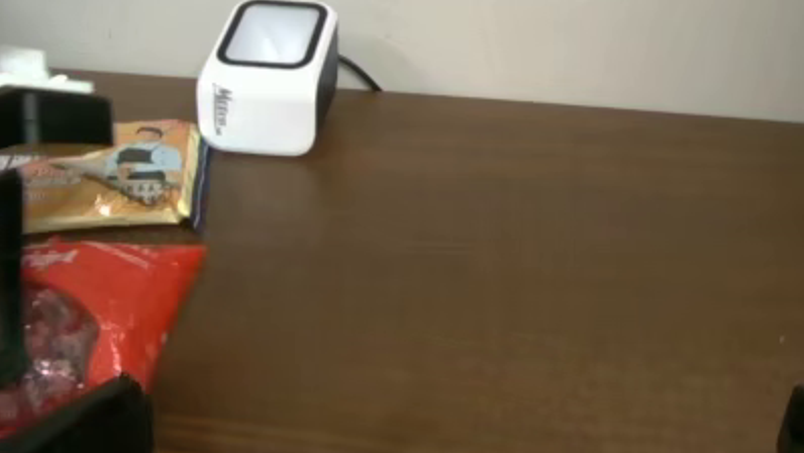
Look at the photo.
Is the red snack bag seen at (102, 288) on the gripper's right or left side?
Left

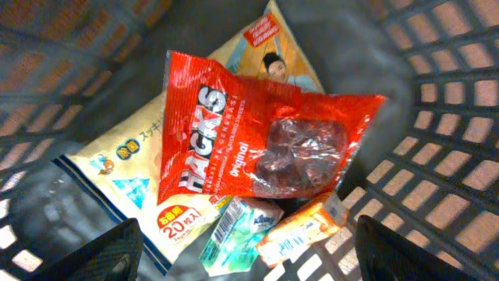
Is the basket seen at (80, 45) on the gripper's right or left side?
Left

